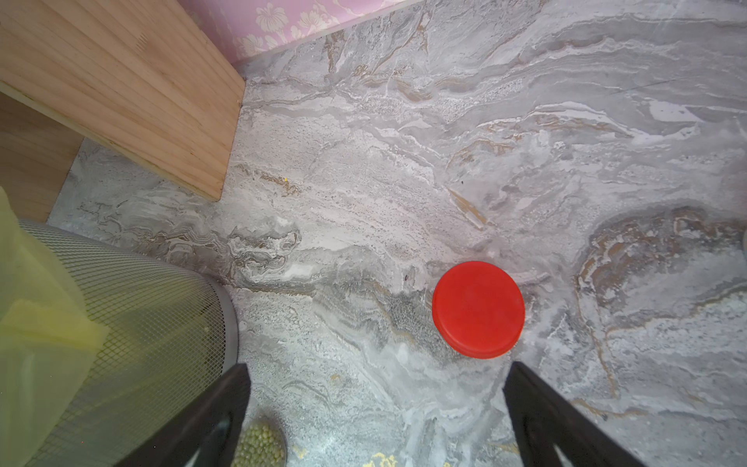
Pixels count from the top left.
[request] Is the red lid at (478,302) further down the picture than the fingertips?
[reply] No.
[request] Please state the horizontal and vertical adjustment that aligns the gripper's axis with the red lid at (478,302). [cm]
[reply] 7.8cm right / 4.8cm down.
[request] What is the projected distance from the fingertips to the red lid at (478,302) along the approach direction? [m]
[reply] Approx. 0.093m.
